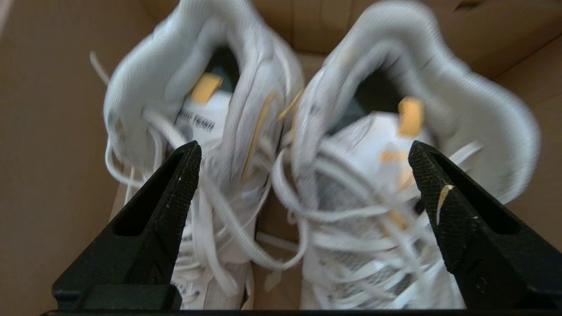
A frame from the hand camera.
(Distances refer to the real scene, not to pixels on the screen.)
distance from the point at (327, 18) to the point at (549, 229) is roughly 253 mm
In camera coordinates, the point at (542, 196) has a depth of 221 mm.
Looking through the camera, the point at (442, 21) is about 249 mm away.
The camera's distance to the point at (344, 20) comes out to 266 mm.
